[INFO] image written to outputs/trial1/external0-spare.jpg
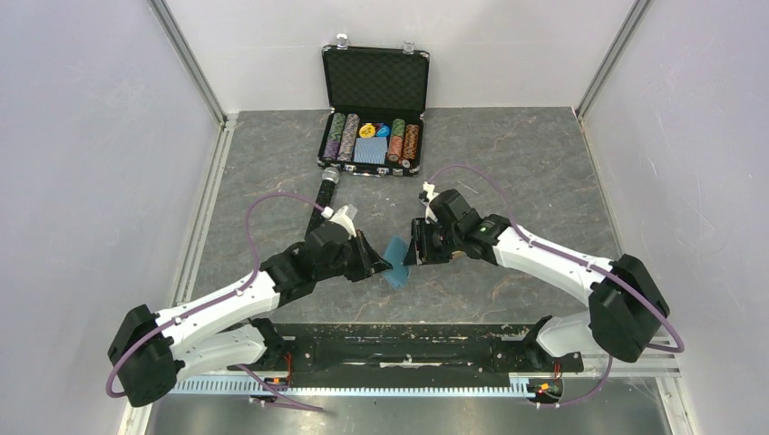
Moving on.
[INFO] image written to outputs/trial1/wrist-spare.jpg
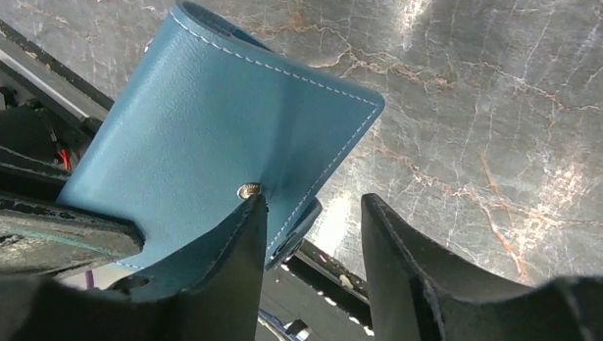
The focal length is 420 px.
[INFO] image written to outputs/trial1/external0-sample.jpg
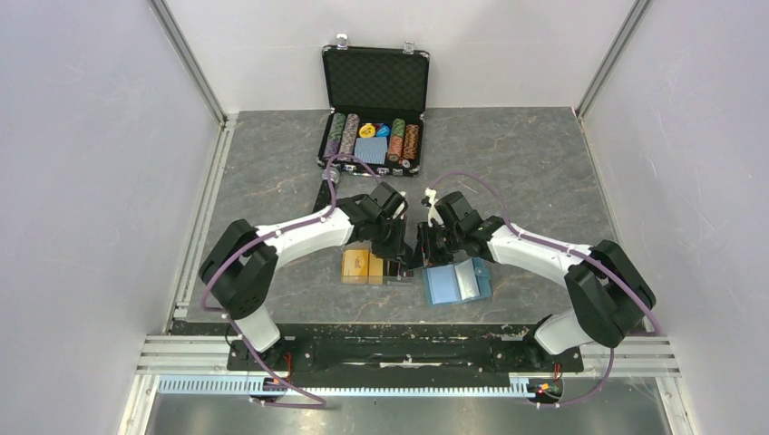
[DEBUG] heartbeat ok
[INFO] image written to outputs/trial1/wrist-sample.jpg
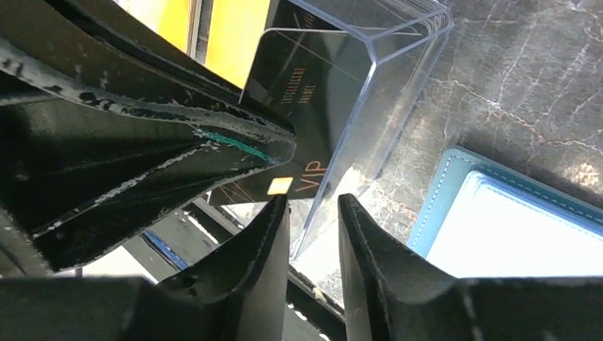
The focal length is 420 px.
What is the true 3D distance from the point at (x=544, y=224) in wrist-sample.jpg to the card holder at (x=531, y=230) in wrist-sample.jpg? 0.5 cm
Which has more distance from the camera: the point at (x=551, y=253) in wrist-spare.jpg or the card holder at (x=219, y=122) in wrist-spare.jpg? the point at (x=551, y=253) in wrist-spare.jpg
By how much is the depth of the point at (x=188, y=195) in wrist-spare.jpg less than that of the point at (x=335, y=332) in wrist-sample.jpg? 13.8 cm
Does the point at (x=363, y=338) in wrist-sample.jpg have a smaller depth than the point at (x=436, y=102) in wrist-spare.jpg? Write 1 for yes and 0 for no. 1
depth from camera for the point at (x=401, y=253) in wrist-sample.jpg 9.1 cm
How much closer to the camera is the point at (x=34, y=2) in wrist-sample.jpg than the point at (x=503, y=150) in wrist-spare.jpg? 12.7 cm
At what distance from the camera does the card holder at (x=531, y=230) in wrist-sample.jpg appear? 14.9 cm
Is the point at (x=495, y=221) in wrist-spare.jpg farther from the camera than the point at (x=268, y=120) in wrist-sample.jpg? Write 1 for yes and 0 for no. 1
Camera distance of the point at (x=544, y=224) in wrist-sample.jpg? 14.5 cm
